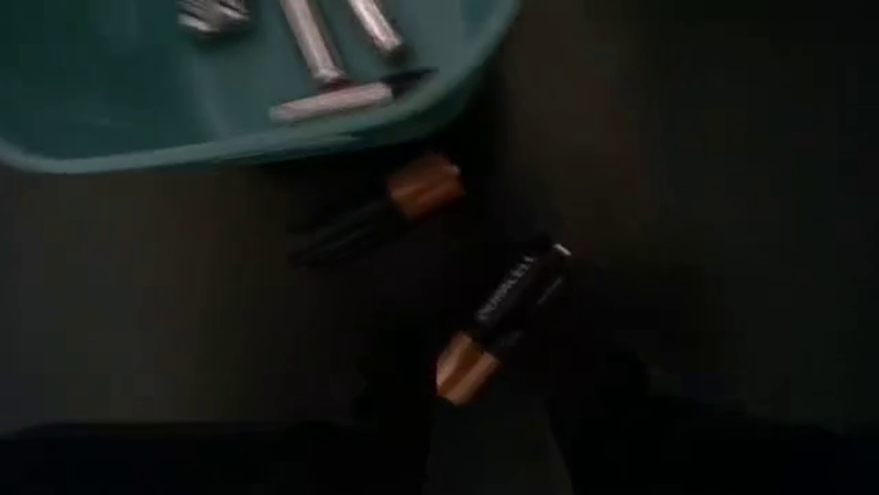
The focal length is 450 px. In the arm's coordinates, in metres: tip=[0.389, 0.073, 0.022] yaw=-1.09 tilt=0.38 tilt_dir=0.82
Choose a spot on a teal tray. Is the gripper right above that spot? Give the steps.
Teal tray: pixel (83, 143)
Spot straight below the gripper: (486, 320)
Offset right in the image ≈ -0.081 m
Offset up in the image ≈ 0.042 m
Image right, in the arm's axes = (cos(yaw), sin(yaw)) = (cos(-1.09), sin(-1.09)) = (0.462, -0.887)
Image up, in the arm's axes = (-sin(yaw), cos(yaw)) = (0.887, 0.462)
Move = offset right · image right + offset up · image up = -0.081 · (0.462, -0.887) + 0.042 · (0.887, 0.462) = (0.000, 0.091) m
New position = tip + move = (0.389, 0.073) + (0.000, 0.091) = (0.389, 0.164) m
Length of the move = √(0.000² + 0.091²) = 0.091 m
Lined up (within 0.02 m)? 0.091 ≥ 0.02, so no
